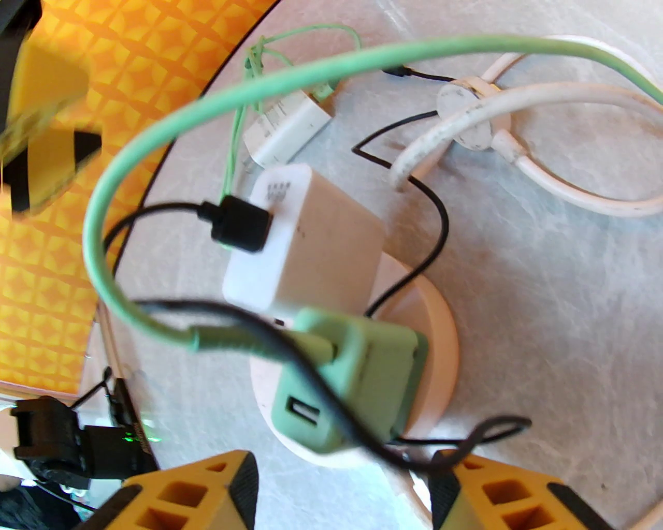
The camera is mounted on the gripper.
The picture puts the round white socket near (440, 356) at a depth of 13.1 cm.
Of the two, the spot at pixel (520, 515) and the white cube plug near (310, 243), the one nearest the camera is the spot at pixel (520, 515).
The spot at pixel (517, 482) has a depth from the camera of 6.4 cm.
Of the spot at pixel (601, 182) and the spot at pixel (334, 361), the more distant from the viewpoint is the spot at pixel (601, 182).
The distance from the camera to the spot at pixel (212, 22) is 38.5 cm.
